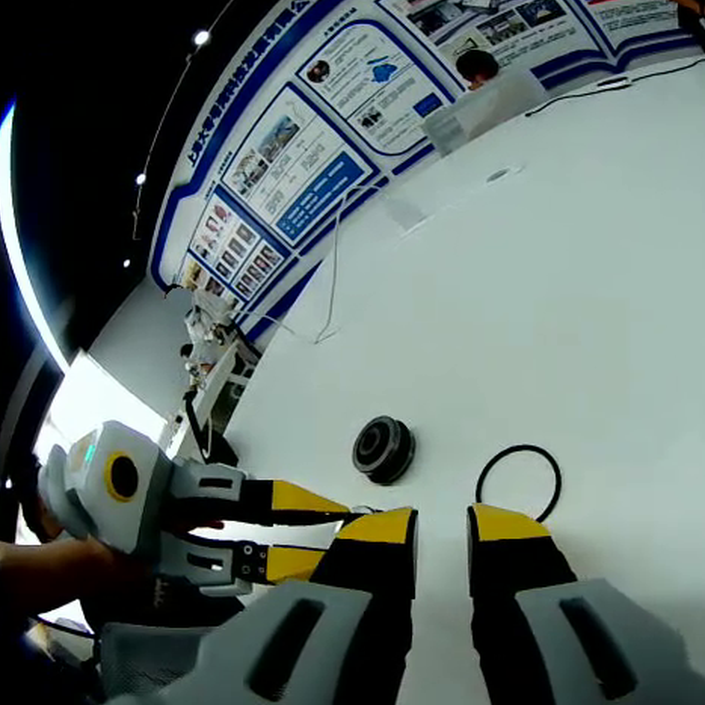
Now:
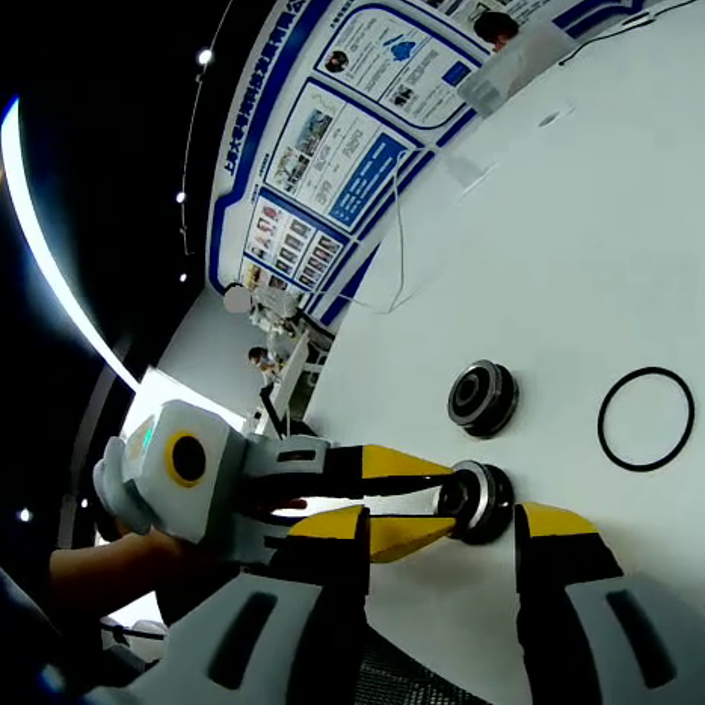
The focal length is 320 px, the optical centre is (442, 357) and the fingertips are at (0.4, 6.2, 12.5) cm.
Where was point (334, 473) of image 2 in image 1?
[248, 501]
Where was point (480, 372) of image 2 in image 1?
[382, 426]
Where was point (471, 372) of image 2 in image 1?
[374, 425]
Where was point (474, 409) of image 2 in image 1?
[374, 460]
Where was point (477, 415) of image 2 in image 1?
[376, 466]
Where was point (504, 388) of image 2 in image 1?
[402, 444]
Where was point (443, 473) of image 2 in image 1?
[341, 511]
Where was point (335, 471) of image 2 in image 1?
[249, 500]
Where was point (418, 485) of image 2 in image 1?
[320, 519]
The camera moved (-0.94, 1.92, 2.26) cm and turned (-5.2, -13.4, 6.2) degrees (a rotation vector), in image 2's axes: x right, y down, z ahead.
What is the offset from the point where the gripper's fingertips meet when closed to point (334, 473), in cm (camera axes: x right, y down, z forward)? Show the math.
In image 1: (248, 501)
Lens distortion: too large to triangulate
Depth ~ 15.3 cm
Right of the camera ~ -5.7 cm
Down from the camera ~ 6.0 cm
From the fingertips = (right, down, depth) - fingertips = (-5.7, 6.0, 15.3) - (0.4, 6.2, 12.5) = (-6.1, -0.2, 2.8) cm
If I closed now, would that point be between the fingertips? no
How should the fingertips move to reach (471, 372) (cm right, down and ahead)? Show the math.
In image 1: (374, 425)
Lens distortion: too large to triangulate
Depth ~ 19.3 cm
Right of the camera = (x - centre x) * depth / focal length = (471 - 442) * 19.3 / 320 = 1.7 cm
Down from the camera = (y - centre y) * depth / focal length = (372 - 357) * 19.3 / 320 = 0.9 cm
From the fingertips = (right, down, depth) - fingertips = (1.7, 0.9, 19.3) - (0.4, 6.2, 12.5) = (1.3, -5.3, 6.8) cm
If I closed now, would that point be between the fingertips? no
